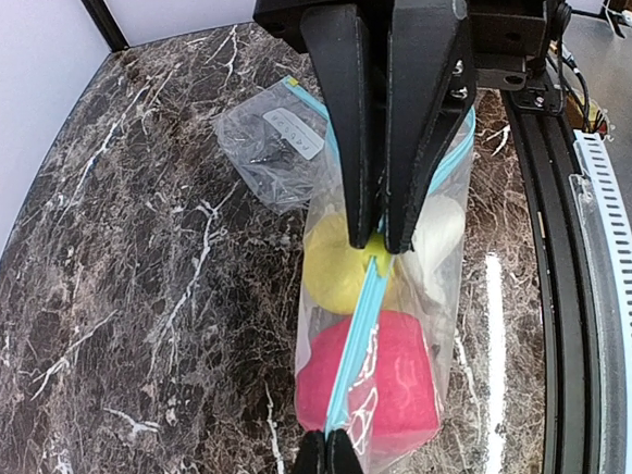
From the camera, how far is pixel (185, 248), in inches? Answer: About 14.9 inches
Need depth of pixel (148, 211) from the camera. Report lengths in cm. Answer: About 41.1 centimetres
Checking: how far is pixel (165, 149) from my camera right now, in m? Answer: About 0.454 metres
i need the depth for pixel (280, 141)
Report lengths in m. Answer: About 0.416 metres
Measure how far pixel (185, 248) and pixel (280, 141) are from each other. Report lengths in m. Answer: About 0.159 metres
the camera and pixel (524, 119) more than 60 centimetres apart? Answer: No
